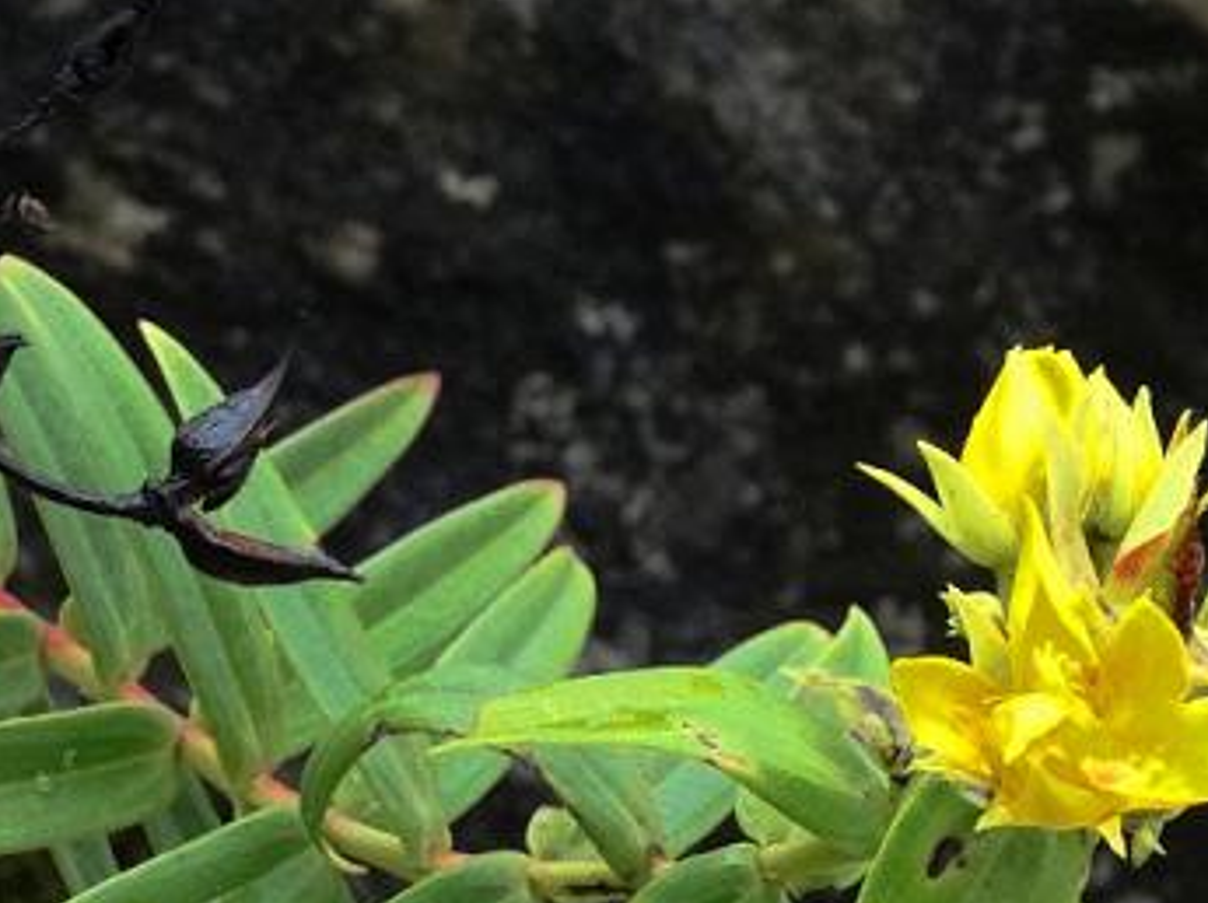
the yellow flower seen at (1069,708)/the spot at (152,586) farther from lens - the spot at (152,586)
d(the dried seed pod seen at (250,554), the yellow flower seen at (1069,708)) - 6.4 cm
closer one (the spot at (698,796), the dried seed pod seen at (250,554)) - the dried seed pod seen at (250,554)
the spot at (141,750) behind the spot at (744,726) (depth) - 5.7 cm
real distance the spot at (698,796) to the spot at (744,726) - 6.2 cm
